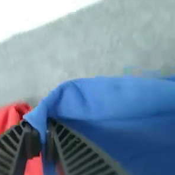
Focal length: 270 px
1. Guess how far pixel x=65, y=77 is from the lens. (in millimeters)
The depth is 435 mm.
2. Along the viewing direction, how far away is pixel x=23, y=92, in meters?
I'd say 0.439 m.
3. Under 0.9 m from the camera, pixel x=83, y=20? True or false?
True
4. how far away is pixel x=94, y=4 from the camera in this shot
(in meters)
Estimated at 0.490 m.
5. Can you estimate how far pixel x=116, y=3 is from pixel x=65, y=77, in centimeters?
~16.5 cm
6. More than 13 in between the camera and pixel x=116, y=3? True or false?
True
